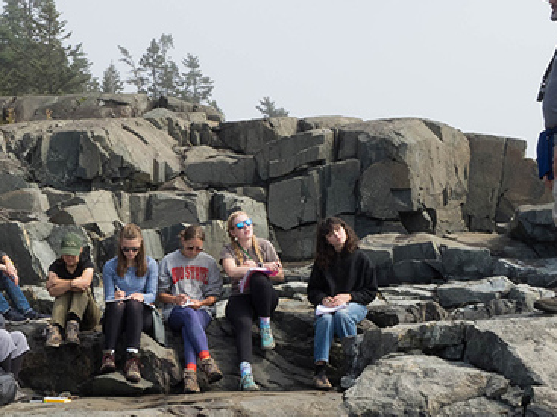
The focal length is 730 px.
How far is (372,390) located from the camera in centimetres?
465

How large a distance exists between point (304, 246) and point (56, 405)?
14731 millimetres

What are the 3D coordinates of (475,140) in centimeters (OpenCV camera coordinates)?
(547, -191, 2205)

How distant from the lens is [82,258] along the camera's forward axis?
751 cm

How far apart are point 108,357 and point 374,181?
14.3 metres

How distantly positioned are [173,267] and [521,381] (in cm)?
398

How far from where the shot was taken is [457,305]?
1059 cm

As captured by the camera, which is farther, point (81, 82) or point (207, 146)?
point (81, 82)

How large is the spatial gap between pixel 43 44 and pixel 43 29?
0.91 meters

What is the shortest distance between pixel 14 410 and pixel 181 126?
722 inches

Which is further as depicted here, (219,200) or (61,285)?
(219,200)

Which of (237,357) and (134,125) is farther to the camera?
(134,125)

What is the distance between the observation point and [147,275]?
24.4 feet

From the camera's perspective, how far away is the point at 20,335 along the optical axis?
6481mm

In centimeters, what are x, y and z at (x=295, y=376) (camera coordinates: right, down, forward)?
(16, 177, 768)

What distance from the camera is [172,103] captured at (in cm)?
2795

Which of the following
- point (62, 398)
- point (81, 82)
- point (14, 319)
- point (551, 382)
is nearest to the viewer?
point (551, 382)

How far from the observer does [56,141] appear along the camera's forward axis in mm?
20142

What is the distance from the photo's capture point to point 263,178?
845 inches

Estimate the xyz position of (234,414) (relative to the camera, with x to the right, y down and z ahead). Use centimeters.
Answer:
(-36, 169, 592)

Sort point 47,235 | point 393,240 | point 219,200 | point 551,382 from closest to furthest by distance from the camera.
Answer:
point 551,382 → point 47,235 → point 393,240 → point 219,200

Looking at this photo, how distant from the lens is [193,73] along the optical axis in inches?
2470

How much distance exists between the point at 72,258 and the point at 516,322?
425 centimetres
